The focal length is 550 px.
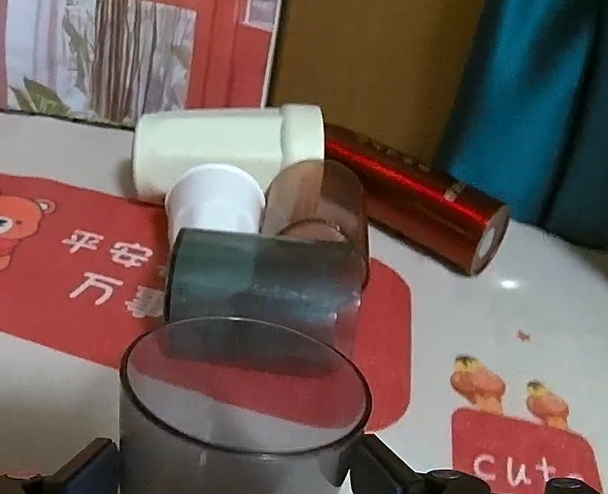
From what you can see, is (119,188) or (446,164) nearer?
(119,188)

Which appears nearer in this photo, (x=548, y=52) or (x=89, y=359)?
(x=89, y=359)

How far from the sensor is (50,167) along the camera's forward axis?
1.436 feet

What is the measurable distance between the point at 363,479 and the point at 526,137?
0.450m

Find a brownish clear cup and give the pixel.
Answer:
[321,204]

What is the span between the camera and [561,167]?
1.629 feet

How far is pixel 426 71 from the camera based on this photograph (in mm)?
539

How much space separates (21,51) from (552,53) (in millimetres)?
667

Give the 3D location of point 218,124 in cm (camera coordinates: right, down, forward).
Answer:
(-5.8, -8.7, 37.9)

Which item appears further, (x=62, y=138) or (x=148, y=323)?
(x=62, y=138)

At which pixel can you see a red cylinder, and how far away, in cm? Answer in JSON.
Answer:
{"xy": [417, 197], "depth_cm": 40.5}

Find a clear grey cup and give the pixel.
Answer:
(239, 452)

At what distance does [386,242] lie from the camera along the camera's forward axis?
0.425 meters

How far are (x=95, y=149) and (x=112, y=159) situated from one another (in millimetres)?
32

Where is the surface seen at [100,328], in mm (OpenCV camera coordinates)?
(-108, 42, 279)

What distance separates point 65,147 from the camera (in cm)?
48.3

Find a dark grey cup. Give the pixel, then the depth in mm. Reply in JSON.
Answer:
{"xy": [261, 282], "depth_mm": 253}

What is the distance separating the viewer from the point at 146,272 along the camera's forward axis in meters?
0.331

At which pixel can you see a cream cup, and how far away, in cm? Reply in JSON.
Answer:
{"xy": [224, 149], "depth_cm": 37.2}

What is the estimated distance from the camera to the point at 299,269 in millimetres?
260

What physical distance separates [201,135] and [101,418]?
0.214m

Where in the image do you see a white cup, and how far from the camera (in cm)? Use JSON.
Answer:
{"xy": [217, 197], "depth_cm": 31.7}

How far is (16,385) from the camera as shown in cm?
23.0
